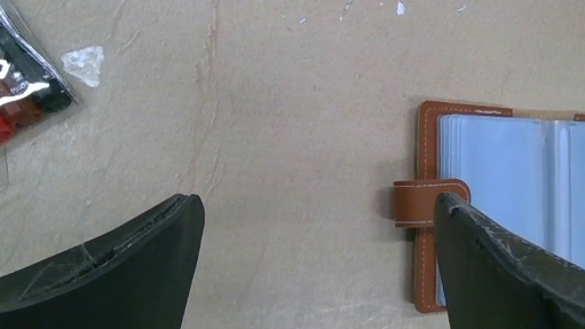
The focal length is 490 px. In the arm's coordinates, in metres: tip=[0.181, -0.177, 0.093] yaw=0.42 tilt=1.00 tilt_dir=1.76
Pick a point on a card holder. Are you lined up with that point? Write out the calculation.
Card holder: at (551, 172)
Going straight down, the gripper lands at: (264, 199)
Gap right in the picture ≈ 0.152 m
Gap up in the picture ≈ 0.013 m
Picture right, in the arm's axes = (cos(yaw), sin(yaw)) = (cos(0.42), sin(0.42)) = (0.913, 0.408)
Picture up, in the arm's axes = (-sin(yaw), cos(yaw)) = (-0.408, 0.913)
Move = gap right * picture right + gap up * picture up = 0.152 * (0.913, 0.408) + 0.013 * (-0.408, 0.913) = (0.133, 0.074) m
Target = tip + move = (0.181, -0.177) + (0.133, 0.074) = (0.314, -0.103) m
Distance to move = sqrt(0.133^2 + 0.074^2) = 0.152 m
Lined up (within 0.02 m)? 0.152 >= 0.02, so no
